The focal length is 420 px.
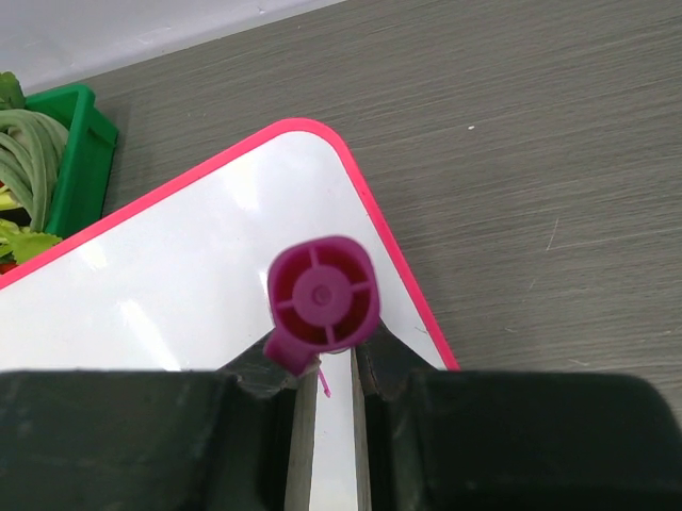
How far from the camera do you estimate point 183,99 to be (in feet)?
1.55

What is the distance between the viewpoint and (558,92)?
357 millimetres

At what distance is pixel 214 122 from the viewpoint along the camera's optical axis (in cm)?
44.8

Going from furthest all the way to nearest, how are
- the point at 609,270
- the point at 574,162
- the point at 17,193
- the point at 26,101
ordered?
the point at 26,101 → the point at 17,193 → the point at 574,162 → the point at 609,270

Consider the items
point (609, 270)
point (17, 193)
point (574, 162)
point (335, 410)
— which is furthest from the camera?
point (17, 193)

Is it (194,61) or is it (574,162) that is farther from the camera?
(194,61)

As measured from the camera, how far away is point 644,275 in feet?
0.95

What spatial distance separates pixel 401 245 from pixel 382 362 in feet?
0.87

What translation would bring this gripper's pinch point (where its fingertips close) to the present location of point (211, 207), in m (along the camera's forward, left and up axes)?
(0.042, 0.057, 0.040)

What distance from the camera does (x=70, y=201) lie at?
0.39 m

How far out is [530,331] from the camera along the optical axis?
0.975ft

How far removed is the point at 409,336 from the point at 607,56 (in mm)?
327

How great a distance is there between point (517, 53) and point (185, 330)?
371mm

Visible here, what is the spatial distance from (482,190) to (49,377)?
346mm

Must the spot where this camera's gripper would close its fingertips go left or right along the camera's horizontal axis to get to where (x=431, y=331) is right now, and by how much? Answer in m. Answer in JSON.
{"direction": "right", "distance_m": 0.045}

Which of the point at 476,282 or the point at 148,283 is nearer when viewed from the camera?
the point at 148,283

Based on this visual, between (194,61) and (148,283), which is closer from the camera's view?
(148,283)

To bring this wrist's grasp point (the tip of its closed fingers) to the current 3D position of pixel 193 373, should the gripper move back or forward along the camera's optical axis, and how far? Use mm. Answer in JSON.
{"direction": "back", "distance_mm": 115}

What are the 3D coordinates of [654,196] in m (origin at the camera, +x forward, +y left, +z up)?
(0.307, -0.232, 0.044)

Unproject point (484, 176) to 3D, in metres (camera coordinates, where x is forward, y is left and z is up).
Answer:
(0.348, -0.118, 0.066)

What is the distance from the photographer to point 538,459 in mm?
30

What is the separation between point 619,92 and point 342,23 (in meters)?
0.28

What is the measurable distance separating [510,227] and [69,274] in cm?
29.5

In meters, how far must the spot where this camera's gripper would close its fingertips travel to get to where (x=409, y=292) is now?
0.06

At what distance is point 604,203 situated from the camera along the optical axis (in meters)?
0.31

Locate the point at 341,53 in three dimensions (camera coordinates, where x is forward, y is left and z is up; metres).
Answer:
(0.436, 0.001, 0.212)

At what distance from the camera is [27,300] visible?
201mm
